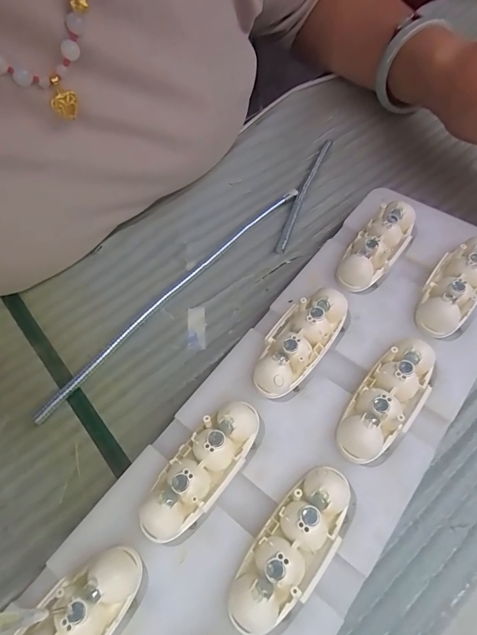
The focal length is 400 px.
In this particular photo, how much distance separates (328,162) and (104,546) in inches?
10.70

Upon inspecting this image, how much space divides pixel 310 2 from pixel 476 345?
1.018ft

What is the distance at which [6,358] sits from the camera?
9.04 inches

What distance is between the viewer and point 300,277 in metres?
0.22

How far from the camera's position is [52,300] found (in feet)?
0.82

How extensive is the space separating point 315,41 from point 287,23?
0.096ft

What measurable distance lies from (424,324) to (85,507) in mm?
182

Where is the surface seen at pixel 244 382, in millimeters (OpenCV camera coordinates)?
(3, 31, 189)

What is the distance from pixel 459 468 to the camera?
0.18m

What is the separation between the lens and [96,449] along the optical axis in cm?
19.9

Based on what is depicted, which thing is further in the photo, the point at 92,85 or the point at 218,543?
the point at 92,85

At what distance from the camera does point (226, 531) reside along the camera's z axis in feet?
0.52

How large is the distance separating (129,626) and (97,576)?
23 mm

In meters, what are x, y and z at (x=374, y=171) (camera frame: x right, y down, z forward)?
(0.096, -0.104, 0.282)

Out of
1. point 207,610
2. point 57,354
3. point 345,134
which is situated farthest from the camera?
point 345,134

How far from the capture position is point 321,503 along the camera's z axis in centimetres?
14.8

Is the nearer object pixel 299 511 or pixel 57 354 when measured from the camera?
pixel 299 511

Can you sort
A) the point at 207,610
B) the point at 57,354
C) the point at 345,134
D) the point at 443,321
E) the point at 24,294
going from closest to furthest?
1. the point at 207,610
2. the point at 443,321
3. the point at 57,354
4. the point at 24,294
5. the point at 345,134

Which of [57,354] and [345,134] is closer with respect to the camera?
[57,354]

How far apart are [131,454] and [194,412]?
1.70 inches

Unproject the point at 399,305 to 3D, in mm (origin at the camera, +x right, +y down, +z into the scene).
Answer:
(84, -6, 208)

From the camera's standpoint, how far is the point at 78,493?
187mm

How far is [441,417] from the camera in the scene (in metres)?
0.18
